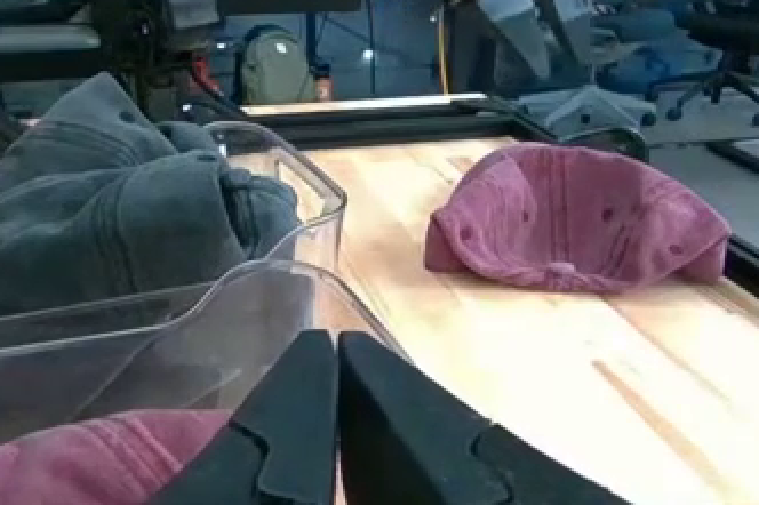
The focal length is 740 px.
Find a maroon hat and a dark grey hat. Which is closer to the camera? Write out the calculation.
Maroon hat: pixel (563, 218), depth ≈ 51.6 cm
Dark grey hat: pixel (110, 215), depth ≈ 31.7 cm
Compare the depths: 31.7 < 51.6
Closer to the camera: dark grey hat
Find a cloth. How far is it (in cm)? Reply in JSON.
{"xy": [85, 469], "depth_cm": 25.1}
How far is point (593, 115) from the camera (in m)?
3.522
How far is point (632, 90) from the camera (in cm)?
368.7
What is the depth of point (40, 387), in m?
0.318
